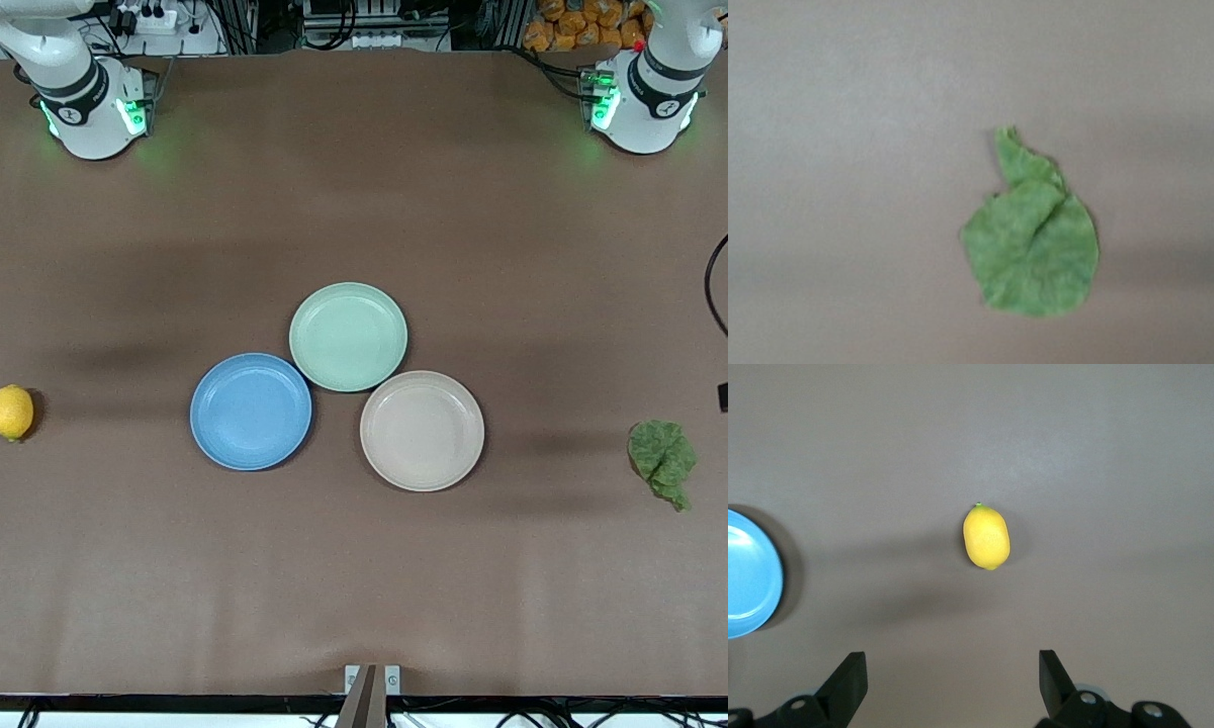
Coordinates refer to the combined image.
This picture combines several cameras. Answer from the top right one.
need width of the lettuce at (1031,233)
3.9in
Guess how far the lettuce at (1031,233) is from the lens.
16.2in
